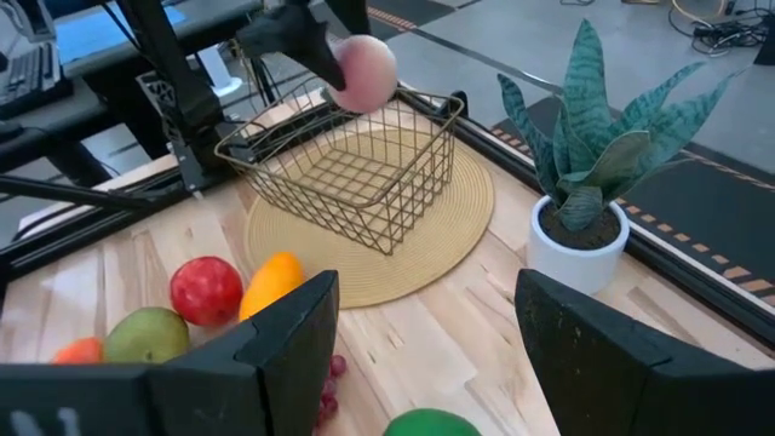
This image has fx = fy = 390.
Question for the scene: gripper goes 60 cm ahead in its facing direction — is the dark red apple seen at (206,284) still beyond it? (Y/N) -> N
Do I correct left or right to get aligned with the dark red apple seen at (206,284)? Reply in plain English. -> The dark red apple seen at (206,284) lies to the gripper's left.
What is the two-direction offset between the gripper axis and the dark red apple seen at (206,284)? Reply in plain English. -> In the gripper's own frame, pointing the fingers straight at the dark red apple seen at (206,284) calls for a shift of 22.3 cm to the left and 16.9 cm down.
